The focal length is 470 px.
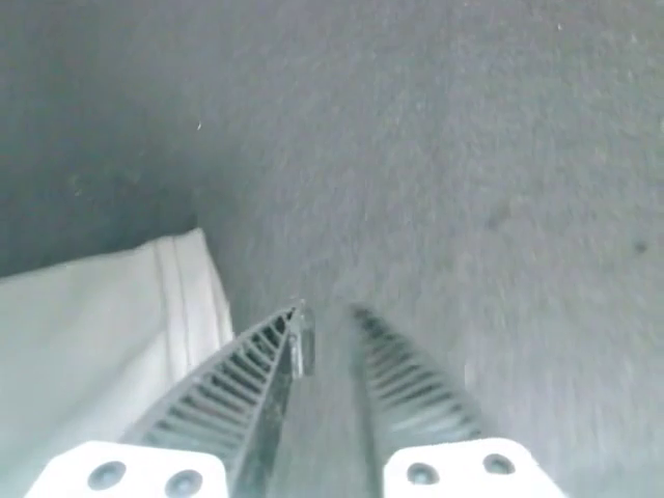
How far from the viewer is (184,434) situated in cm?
8.5

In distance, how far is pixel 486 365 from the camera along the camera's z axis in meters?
0.22

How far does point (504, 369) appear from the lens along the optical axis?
217mm

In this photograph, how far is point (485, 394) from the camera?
217mm
